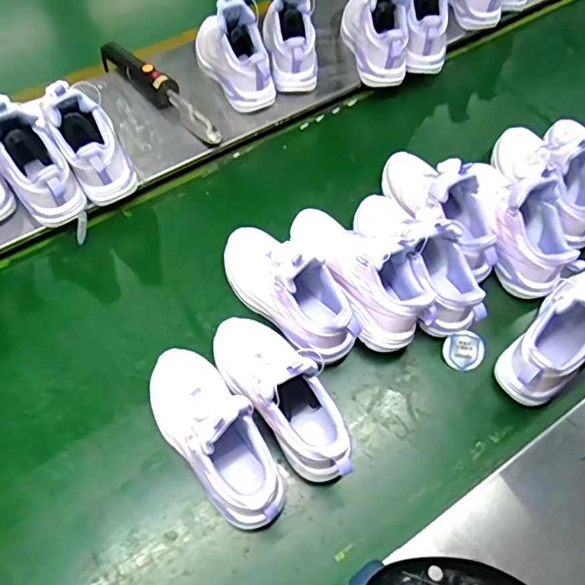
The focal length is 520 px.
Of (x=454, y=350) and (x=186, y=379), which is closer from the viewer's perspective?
(x=186, y=379)

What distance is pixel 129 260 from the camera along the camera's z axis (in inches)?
28.17

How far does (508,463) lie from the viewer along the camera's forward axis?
0.58 m

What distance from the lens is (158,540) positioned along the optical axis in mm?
551

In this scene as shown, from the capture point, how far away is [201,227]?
749 mm

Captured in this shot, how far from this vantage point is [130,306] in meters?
0.69

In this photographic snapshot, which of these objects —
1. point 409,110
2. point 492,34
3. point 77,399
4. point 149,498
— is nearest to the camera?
point 149,498

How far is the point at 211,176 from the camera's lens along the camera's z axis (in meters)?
0.80

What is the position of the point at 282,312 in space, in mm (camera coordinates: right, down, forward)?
(-13, 25, 631)

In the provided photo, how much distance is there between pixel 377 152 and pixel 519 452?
1.669ft

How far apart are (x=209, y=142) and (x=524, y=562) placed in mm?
665

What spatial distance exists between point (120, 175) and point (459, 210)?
47.3 centimetres

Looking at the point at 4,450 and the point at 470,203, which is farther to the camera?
the point at 470,203

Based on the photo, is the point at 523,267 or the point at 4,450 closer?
the point at 4,450

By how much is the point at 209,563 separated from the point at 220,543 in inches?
0.83

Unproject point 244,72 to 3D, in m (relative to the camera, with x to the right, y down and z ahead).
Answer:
(-0.071, -0.325, 0.768)

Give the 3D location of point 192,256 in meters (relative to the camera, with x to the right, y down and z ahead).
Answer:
(-0.139, -0.051, 0.723)

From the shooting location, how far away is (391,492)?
0.58 meters

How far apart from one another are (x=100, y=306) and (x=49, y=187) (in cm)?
16.2

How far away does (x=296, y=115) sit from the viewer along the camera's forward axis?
85.8 cm

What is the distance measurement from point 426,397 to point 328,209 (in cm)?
31.6

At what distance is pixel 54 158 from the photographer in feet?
2.21

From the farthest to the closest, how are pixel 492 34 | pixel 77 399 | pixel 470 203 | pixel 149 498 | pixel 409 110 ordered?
pixel 492 34 → pixel 409 110 → pixel 470 203 → pixel 77 399 → pixel 149 498
